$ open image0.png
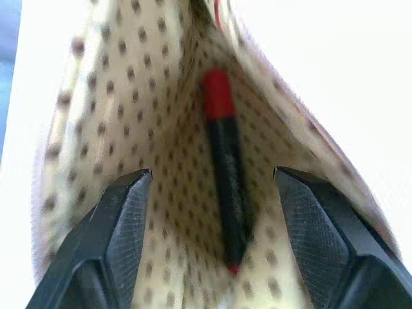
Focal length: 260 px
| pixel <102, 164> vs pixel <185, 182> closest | pixel <102, 164> |
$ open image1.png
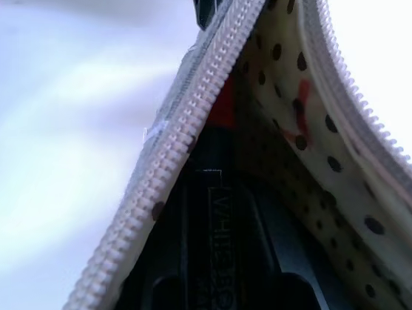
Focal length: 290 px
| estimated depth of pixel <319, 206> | 72 millimetres |
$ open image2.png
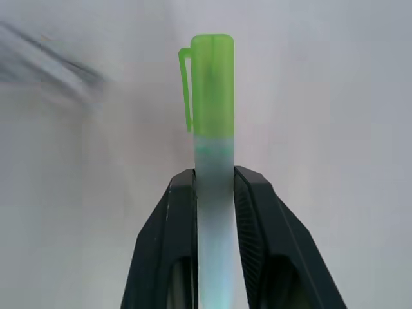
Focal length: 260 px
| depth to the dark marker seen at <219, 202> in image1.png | 78 millimetres |
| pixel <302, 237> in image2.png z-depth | 62 millimetres |
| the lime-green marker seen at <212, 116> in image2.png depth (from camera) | 87 millimetres |
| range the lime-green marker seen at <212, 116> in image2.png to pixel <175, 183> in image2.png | 26 millimetres |
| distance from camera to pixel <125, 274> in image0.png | 63 millimetres |
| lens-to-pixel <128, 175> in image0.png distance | 76 millimetres |
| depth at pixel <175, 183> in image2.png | 79 millimetres |
